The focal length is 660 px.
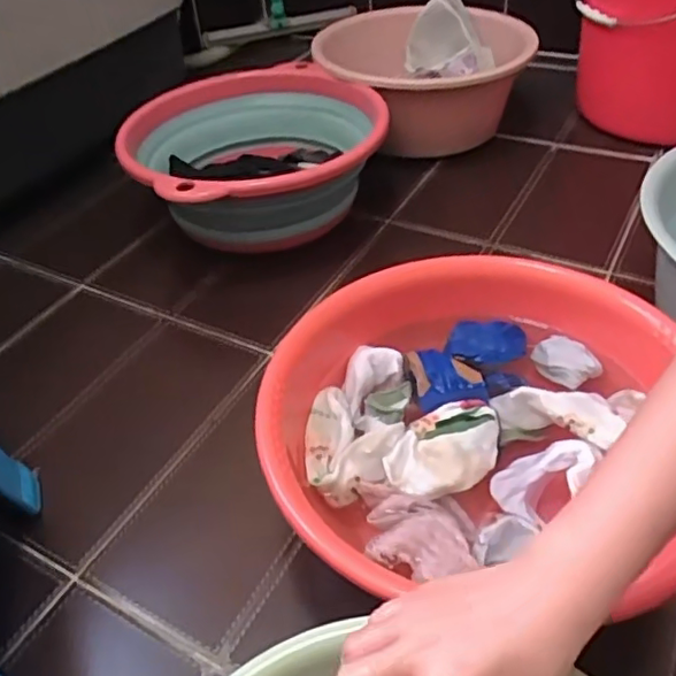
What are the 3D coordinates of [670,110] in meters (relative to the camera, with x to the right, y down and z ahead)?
(0.476, -0.325, 0.939)

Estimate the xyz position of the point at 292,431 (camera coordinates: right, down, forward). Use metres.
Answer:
(-0.040, 0.083, 0.585)

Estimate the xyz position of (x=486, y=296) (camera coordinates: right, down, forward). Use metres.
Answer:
(0.145, -0.041, 0.640)

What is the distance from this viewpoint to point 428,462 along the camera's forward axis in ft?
1.736

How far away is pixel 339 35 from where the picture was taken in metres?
1.074

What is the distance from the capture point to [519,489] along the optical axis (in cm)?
51.7

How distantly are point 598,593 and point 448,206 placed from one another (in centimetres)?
70.8

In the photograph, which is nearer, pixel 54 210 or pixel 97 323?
pixel 97 323

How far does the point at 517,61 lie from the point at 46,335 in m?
0.738

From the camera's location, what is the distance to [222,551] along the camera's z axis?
585 mm

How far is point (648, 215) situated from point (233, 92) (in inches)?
25.50

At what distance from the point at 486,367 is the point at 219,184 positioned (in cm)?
36.3

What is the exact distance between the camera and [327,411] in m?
0.583

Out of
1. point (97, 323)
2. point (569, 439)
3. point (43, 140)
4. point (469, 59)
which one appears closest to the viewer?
point (569, 439)

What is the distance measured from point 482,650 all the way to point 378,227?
68.0cm

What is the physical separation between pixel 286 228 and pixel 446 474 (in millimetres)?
430

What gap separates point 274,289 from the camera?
0.874 meters

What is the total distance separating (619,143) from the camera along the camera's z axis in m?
0.995

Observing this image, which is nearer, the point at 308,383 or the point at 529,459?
the point at 529,459

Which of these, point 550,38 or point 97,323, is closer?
point 97,323

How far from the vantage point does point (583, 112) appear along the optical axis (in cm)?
102.7

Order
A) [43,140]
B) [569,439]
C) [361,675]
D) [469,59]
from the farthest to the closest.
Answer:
[469,59] > [43,140] > [569,439] > [361,675]

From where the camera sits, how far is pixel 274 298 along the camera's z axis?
0.880 meters
